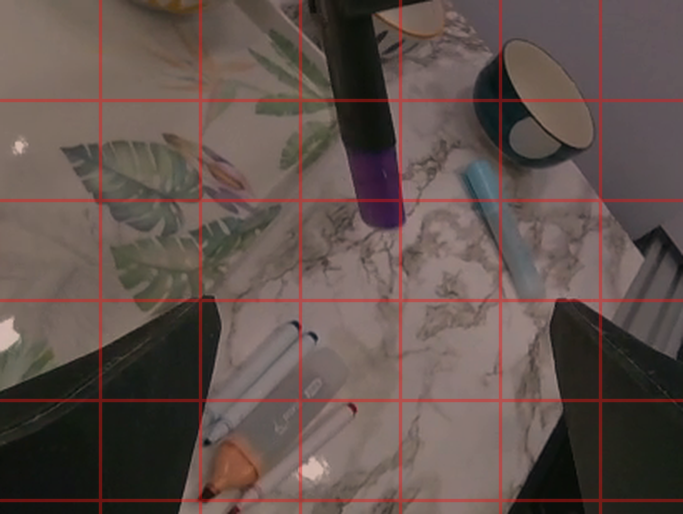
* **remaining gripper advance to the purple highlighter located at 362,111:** 4 inches
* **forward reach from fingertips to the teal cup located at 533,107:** 13 inches
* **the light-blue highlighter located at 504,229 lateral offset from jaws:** Right: 3 inches
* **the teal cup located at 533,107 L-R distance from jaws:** Right: 4 inches
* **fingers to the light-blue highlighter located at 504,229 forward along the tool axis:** 10 inches
